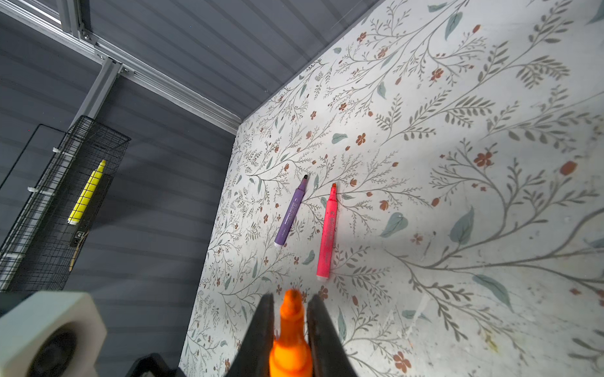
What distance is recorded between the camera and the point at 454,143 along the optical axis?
220mm

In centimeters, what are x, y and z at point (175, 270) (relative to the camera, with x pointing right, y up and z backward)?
(-36.1, -21.7, -61.1)

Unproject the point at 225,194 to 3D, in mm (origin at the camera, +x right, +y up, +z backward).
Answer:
(-232, -16, -648)

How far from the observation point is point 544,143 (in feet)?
0.567

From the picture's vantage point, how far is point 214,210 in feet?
2.336

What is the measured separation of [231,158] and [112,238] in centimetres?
36.6

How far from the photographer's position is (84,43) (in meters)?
0.528

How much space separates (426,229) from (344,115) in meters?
0.209

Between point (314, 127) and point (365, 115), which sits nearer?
point (365, 115)

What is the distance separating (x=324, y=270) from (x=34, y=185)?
2.119ft

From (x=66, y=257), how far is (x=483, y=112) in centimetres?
76.8

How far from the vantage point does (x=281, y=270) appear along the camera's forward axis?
0.358 meters

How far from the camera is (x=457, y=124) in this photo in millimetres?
223

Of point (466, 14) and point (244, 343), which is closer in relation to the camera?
point (244, 343)

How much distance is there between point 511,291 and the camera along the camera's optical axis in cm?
16.4

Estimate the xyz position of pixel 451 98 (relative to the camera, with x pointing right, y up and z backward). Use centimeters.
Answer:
(15.7, 8.8, -23.4)

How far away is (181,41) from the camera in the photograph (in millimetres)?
529

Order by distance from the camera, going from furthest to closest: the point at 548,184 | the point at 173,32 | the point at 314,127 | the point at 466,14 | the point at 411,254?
the point at 173,32
the point at 314,127
the point at 466,14
the point at 411,254
the point at 548,184

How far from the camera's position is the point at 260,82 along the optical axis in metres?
0.627

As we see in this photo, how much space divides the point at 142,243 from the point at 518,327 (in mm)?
707

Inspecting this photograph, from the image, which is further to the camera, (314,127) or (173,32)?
(173,32)

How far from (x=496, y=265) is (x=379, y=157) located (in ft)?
0.490

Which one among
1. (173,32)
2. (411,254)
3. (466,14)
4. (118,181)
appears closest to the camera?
(411,254)
